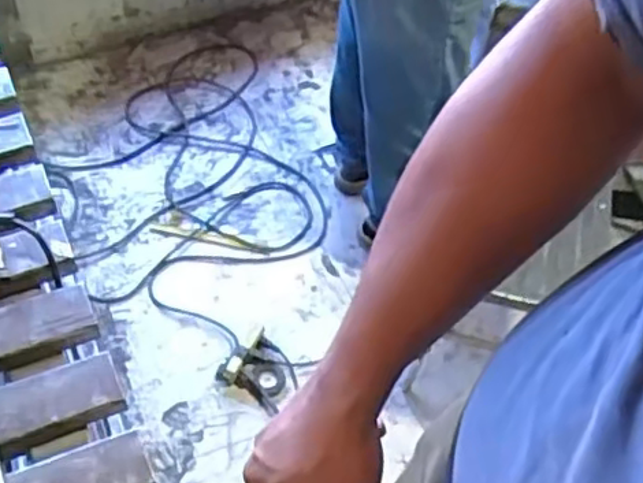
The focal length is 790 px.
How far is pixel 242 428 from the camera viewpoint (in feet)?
4.941

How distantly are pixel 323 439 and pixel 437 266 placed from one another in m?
0.128

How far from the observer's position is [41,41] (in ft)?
6.407

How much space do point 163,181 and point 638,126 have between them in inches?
59.24

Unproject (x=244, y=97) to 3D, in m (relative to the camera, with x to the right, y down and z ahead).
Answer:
(-0.201, -0.357, 2.008)

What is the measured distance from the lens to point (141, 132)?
6.362 ft

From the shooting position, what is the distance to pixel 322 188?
184.5 centimetres

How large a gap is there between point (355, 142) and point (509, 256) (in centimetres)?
131.0

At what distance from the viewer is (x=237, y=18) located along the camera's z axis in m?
2.110

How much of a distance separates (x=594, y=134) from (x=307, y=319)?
126.5cm

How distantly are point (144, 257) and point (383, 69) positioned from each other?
731 millimetres

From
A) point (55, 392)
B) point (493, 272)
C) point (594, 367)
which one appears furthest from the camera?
point (55, 392)

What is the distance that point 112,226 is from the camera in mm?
1762

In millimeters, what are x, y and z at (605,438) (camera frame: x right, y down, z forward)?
(113, 80, 328)

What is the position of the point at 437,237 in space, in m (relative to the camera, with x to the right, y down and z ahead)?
(0.063, -0.001, 0.454)

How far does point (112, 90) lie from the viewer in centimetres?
200.0

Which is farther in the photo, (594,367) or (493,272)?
(493,272)

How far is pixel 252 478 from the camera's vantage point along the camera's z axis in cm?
52.2

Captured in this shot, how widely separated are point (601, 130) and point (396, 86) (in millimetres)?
875

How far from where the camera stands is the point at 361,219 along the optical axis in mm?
1775

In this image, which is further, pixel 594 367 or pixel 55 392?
pixel 55 392

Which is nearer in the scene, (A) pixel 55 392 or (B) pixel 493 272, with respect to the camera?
(B) pixel 493 272

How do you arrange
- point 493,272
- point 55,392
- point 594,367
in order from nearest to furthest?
point 594,367
point 493,272
point 55,392
